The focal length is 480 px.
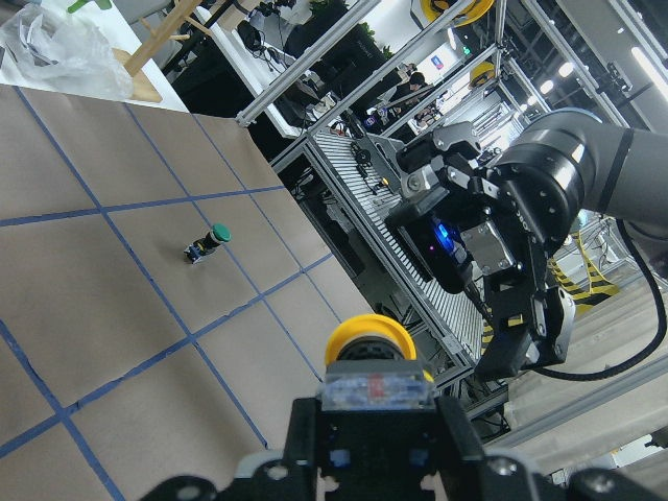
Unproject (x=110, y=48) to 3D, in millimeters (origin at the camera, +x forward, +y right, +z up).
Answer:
(1017, -478, 430)

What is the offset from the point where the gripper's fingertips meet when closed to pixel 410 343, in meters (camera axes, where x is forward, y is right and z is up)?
(0.044, 0.019, 0.019)

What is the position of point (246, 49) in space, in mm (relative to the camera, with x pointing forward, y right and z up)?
(2282, -425, 956)

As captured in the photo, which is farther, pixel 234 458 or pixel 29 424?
pixel 234 458

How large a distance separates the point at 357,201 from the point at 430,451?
6.192ft

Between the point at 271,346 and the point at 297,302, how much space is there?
0.190 metres

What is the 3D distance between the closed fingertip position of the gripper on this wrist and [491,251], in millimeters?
162

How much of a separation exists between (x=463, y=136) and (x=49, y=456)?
488 mm

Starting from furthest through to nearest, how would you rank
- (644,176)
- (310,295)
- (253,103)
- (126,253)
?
1. (253,103)
2. (310,295)
3. (126,253)
4. (644,176)

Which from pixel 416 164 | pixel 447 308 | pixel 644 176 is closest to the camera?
pixel 416 164

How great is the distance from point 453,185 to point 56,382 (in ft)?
1.592

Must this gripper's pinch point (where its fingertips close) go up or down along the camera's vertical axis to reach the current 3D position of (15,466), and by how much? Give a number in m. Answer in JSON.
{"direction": "down", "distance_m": 0.142}

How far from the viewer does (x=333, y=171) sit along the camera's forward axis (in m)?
2.012

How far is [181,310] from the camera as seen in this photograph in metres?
0.752

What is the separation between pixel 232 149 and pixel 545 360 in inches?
43.52

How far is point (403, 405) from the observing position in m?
0.141

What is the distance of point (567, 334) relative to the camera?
0.308 m

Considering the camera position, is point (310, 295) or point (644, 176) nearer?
point (644, 176)

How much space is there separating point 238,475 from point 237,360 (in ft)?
2.306

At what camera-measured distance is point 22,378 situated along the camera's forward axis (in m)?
0.500

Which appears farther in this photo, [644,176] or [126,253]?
[126,253]

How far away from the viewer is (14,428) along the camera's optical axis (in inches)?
18.34

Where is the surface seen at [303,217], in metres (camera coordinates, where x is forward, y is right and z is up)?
(1.381, -0.096, 0.099)

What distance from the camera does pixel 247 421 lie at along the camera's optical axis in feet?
2.396

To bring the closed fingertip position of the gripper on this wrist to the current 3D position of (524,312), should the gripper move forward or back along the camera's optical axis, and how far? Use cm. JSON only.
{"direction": "forward", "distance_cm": 12.4}

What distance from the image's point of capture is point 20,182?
64.5 centimetres

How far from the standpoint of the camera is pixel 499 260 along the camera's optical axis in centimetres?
28.8
